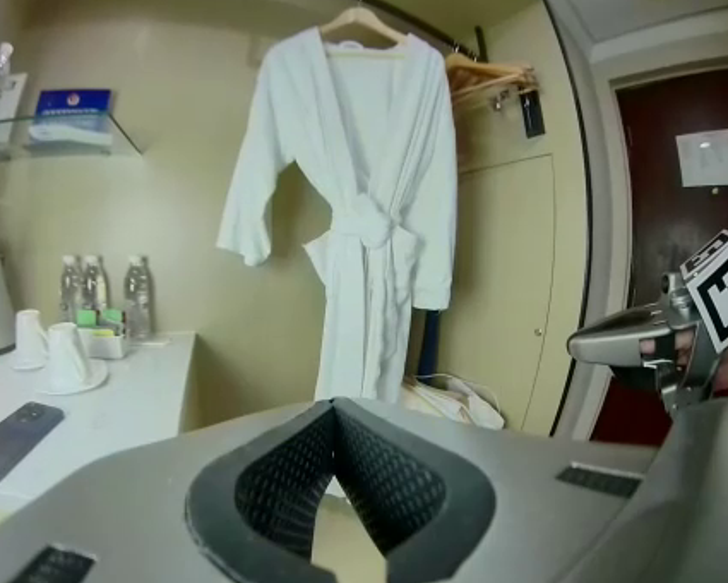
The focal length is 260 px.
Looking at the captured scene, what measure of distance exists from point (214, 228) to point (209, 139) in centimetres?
25.7

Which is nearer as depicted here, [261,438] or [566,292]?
[261,438]

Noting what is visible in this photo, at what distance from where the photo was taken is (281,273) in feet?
2.451

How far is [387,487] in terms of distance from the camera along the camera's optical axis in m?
0.077

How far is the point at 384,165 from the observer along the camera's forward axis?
0.497m

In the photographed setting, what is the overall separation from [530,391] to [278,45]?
1.249 meters

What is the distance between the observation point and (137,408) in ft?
0.943

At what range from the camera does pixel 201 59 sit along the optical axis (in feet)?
1.623

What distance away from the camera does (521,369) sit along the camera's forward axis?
2.674 ft

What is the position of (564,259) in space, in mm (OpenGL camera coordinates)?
(600, 83, -684)

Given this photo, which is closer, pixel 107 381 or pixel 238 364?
pixel 107 381

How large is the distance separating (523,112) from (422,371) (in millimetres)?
1004

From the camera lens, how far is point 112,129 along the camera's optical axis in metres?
0.330

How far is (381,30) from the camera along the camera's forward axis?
18.70 inches

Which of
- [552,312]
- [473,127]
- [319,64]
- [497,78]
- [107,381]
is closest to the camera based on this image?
[107,381]

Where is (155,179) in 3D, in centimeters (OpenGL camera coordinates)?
(-54.5, 29.1, -51.4)

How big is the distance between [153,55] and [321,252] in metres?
0.784
